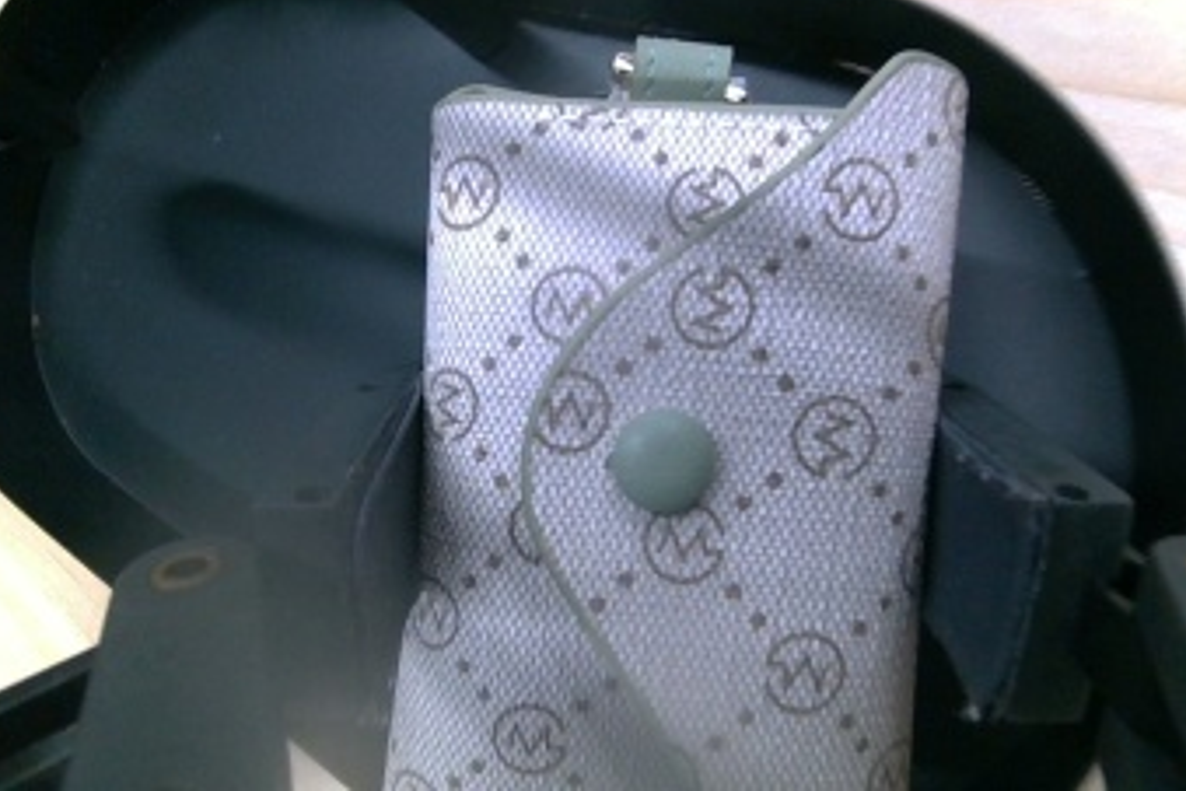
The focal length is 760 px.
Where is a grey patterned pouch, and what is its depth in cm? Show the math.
Position in the image: (683, 460)
Edge pixels: (428, 404), (930, 441)
Apparent size = √((930 − 428)² + (441 − 404)²) = 503 px
Actual size ≈ 5.5 cm
Distance from the camera = focal length × actual size / apparent size = 760 × 5.5 / 503 = 8.3 cm
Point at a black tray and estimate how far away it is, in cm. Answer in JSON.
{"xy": [89, 302], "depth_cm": 22.1}
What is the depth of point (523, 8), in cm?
16.0
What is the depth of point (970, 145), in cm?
12.4
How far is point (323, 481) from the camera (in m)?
0.071
